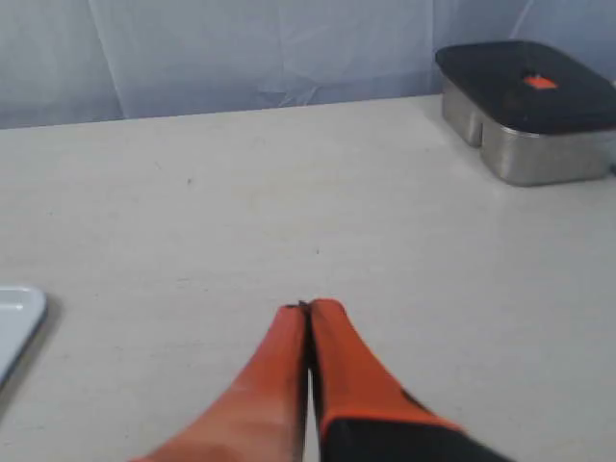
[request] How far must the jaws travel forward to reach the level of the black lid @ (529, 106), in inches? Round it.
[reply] 15 inches
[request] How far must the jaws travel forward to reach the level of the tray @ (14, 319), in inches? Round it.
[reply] 8 inches
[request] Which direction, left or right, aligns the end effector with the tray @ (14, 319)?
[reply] left
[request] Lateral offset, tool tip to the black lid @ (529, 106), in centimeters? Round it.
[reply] right: 22 centimeters
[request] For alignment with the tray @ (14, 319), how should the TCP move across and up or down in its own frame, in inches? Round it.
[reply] left: 9 inches and down: 5 inches
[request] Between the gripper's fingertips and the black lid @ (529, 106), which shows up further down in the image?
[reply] the gripper's fingertips
